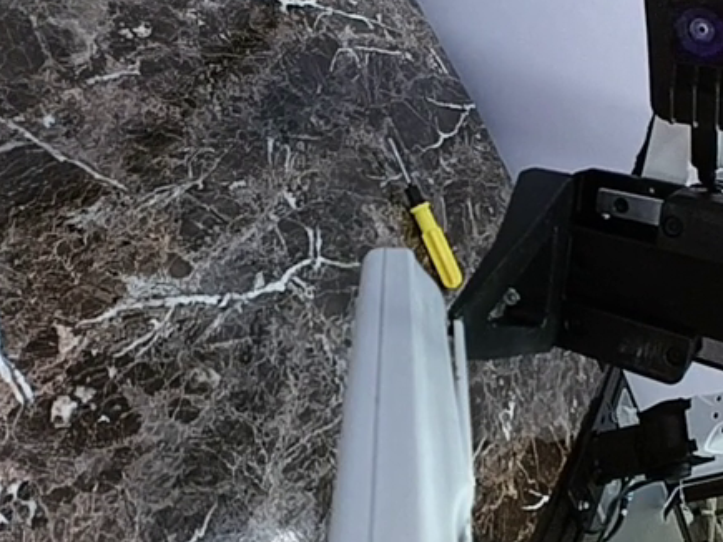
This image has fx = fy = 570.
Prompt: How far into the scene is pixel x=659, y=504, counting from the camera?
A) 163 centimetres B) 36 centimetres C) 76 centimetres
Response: C

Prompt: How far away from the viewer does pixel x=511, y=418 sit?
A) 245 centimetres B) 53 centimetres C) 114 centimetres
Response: B

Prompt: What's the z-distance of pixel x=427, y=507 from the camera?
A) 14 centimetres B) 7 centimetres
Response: B

